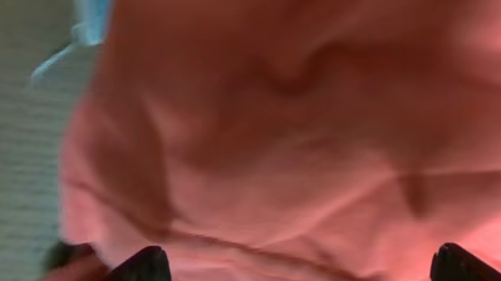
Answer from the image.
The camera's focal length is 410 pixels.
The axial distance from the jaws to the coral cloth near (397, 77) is 2.0 inches.
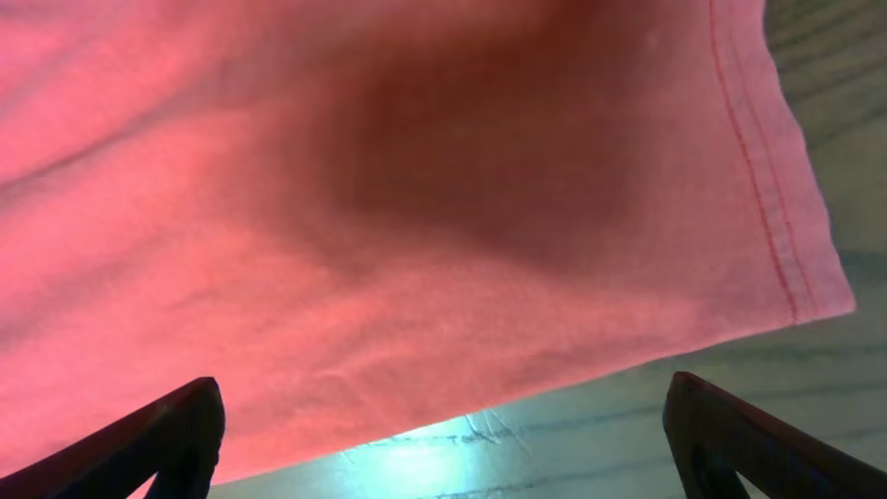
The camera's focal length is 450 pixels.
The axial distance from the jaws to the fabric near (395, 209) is 2.9 inches.
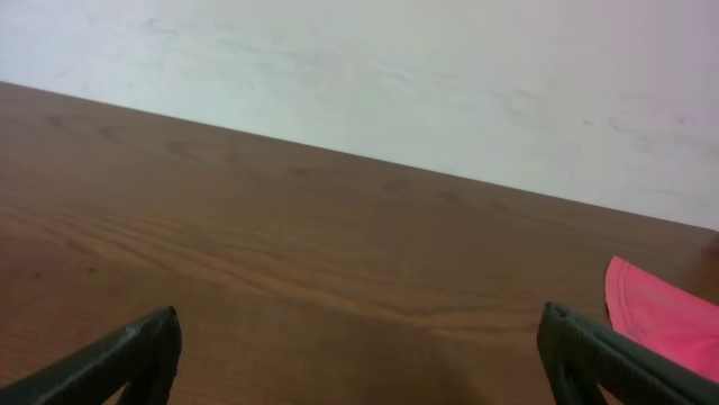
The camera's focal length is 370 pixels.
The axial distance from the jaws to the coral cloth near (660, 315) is 9.0 inches.
